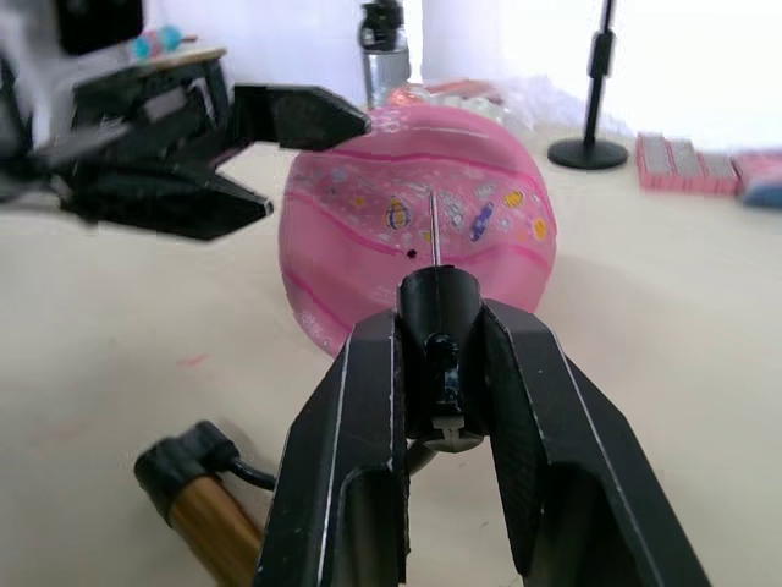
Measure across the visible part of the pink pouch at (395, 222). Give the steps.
Actual span ≈ 15.6 cm
Edge pixels: (280, 248), (545, 190)
Apparent span = √((545 - 280)² + (248 - 190)²) = 271 px
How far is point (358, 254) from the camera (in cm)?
29.0
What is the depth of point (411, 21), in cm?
86.4
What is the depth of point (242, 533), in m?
0.213
